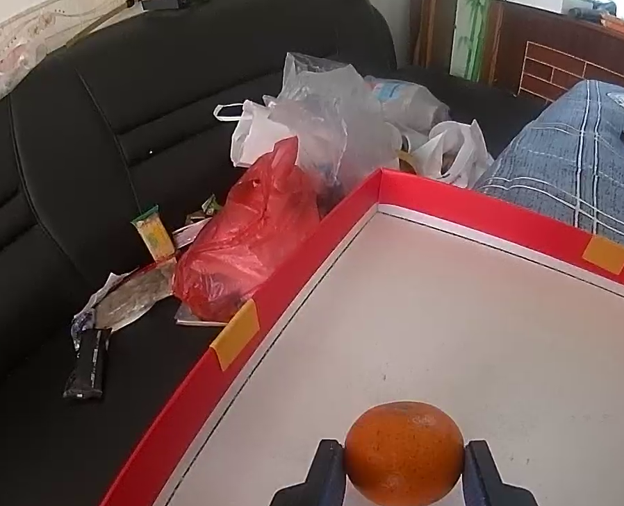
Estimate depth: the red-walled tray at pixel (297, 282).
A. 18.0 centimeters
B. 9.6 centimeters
A. 18.0 centimeters
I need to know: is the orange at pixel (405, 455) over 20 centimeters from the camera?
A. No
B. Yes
A. No
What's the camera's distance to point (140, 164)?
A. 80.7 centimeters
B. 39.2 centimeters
A. 80.7 centimeters
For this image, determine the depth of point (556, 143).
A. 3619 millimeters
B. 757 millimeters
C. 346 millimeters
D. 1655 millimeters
C. 346 millimeters
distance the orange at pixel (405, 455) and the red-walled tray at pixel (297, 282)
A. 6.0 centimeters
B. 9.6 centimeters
B. 9.6 centimeters
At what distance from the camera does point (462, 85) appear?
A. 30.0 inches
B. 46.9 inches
B. 46.9 inches
